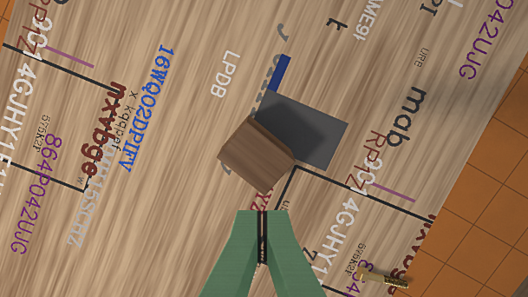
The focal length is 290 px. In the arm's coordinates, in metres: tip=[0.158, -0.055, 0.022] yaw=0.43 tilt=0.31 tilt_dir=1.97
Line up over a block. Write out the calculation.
Block: pixel (256, 155)
Spot straight below the gripper: (260, 161)
Offset right in the image ~ -0.003 m
Offset up in the image ~ 0.005 m
Image right, in the arm's axes = (cos(yaw), sin(yaw)) = (cos(0.43), sin(0.43)) = (0.909, 0.417)
Image up, in the arm's axes = (-sin(yaw), cos(yaw)) = (-0.417, 0.909)
Move = offset right * image right + offset up * image up = -0.003 * (0.909, 0.417) + 0.005 * (-0.417, 0.909) = (-0.005, 0.003) m
Goal = tip + move = (0.158, -0.055) + (-0.005, 0.003) = (0.153, -0.052) m
Distance to move = sqrt((-0.005)**2 + 0.003**2) = 0.006 m
Lined up before the move (within 0.02 m)? 0.006 < 0.02, so yes
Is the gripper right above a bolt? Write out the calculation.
Bolt: pixel (380, 278)
Spot straight below the gripper: (260, 161)
Offset right in the image ~ 0.119 m
Offset up in the image ~ -0.131 m
Image right, in the arm's axes = (cos(yaw), sin(yaw)) = (cos(0.43), sin(0.43)) = (0.909, 0.417)
Image up, in the arm's axes = (-sin(yaw), cos(yaw)) = (-0.417, 0.909)
Move = offset right * image right + offset up * image up = 0.119 * (0.909, 0.417) + (-0.131) * (-0.417, 0.909) = (0.163, -0.069) m
Goal = tip + move = (0.158, -0.055) + (0.163, -0.069) = (0.321, -0.124) m
Distance to move = sqrt(0.163**2 + (-0.069)**2) = 0.177 m
Lined up (within 0.02 m)? 0.177 >= 0.02, so no
